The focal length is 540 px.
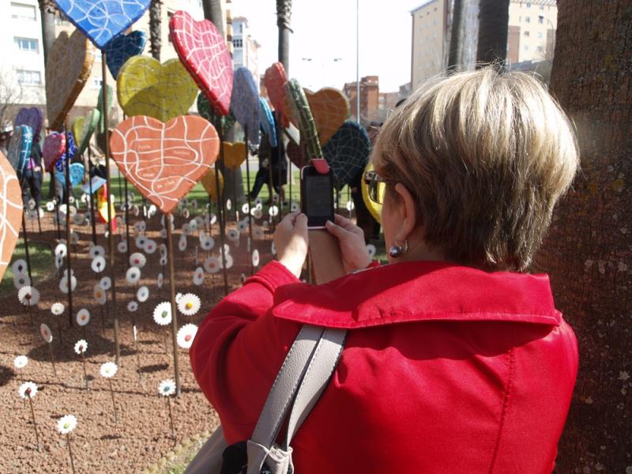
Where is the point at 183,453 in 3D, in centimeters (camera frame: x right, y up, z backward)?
(-61, -100, -249)

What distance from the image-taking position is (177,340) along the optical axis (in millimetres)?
2680

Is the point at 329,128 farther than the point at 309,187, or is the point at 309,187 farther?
the point at 329,128

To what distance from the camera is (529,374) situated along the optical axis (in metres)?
0.82

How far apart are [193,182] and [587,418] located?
6.61 ft

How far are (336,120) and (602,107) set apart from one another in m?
3.59

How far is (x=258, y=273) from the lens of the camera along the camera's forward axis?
3.54 feet

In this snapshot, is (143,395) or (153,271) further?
(153,271)

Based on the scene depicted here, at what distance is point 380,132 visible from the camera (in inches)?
36.8

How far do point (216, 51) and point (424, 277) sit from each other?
2.78 m

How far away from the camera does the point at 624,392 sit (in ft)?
4.71

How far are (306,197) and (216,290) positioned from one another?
374 centimetres

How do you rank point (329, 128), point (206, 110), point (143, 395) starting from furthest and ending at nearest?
point (206, 110)
point (329, 128)
point (143, 395)

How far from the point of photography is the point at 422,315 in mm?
774

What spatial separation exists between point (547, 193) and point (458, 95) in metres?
0.23

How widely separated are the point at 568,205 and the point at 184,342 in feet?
5.81

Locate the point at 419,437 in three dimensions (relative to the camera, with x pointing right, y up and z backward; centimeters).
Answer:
(15, -29, -78)

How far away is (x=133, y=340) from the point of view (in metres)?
3.73

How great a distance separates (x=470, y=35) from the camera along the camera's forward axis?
50.4 ft

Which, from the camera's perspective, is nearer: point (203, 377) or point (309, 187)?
point (203, 377)

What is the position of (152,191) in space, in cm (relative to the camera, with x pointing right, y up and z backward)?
(-82, 23, -271)

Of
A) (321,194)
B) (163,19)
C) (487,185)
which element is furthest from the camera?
(163,19)

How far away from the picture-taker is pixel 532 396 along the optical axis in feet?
2.74
